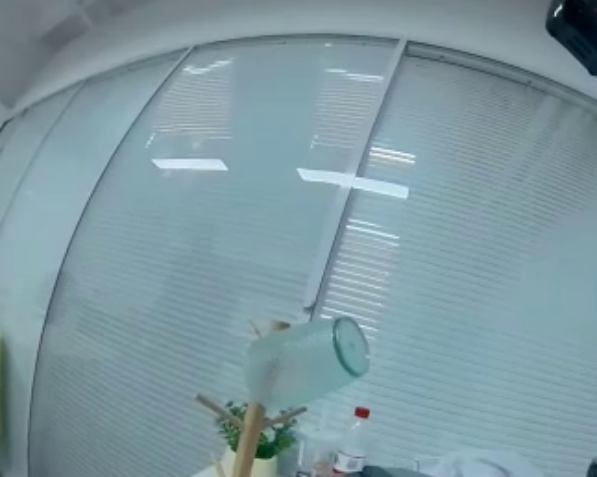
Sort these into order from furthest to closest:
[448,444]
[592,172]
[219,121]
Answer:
1. [219,121]
2. [592,172]
3. [448,444]

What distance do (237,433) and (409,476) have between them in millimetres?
539

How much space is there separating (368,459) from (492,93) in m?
1.309

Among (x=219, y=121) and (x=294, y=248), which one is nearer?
(x=294, y=248)

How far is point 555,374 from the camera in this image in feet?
1.494

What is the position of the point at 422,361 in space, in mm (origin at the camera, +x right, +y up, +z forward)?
(291, -286, 572)

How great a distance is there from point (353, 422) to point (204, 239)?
67.4cm

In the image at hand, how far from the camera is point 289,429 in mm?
513

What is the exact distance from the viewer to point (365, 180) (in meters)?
0.836

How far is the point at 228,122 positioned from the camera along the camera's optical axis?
1098 millimetres

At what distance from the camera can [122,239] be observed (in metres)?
0.996

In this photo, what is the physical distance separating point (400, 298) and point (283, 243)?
352mm

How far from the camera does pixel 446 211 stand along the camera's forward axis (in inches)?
28.78

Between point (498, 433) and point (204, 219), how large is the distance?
1035mm

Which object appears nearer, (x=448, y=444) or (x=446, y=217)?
(x=448, y=444)

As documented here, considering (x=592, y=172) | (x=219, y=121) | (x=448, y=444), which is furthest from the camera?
(x=219, y=121)

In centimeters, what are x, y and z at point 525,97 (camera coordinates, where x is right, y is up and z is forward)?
(82.5, 63.1, 88.4)

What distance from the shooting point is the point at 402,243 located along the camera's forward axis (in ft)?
2.365

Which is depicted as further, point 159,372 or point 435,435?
point 159,372

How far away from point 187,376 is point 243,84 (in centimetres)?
111.7

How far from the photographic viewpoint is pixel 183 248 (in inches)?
35.05

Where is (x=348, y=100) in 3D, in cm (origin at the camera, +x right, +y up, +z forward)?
(15.6, 49.7, 100.3)

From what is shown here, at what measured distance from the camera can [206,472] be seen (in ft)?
1.520
